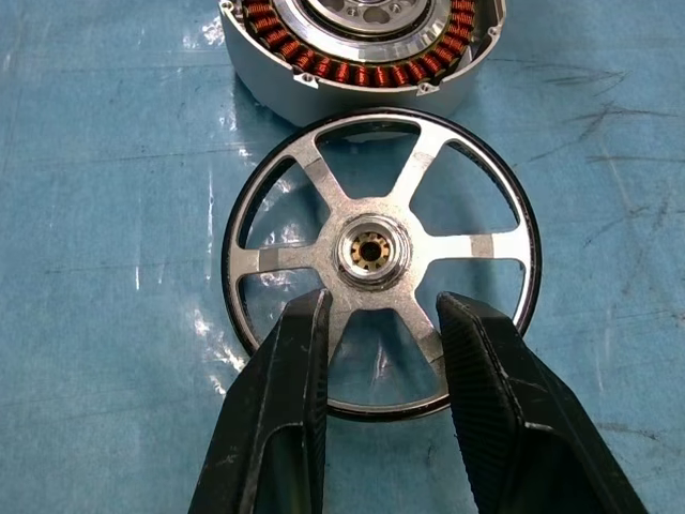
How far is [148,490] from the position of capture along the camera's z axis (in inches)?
4.47

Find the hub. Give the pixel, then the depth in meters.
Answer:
(375, 252), 0.103 meters

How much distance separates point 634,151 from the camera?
165 millimetres

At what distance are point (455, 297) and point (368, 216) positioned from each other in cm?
2.8

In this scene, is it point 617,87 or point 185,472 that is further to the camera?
point 617,87

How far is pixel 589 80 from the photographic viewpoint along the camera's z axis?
0.17 metres

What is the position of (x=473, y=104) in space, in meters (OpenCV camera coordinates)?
(0.053, -0.060, 0.161)

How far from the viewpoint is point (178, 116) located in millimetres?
147

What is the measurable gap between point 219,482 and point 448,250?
71mm

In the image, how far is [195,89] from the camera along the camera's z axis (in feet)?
0.50

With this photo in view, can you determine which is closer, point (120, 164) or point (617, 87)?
point (120, 164)

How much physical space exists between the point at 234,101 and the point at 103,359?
3.76 inches

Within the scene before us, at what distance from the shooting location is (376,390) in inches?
4.87

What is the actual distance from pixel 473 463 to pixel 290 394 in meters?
0.04

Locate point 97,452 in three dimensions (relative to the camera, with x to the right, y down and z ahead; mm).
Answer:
(-65, 52, 115)

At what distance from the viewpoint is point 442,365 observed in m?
0.10

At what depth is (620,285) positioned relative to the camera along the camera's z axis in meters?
0.14

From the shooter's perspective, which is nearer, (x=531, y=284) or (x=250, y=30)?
(x=531, y=284)
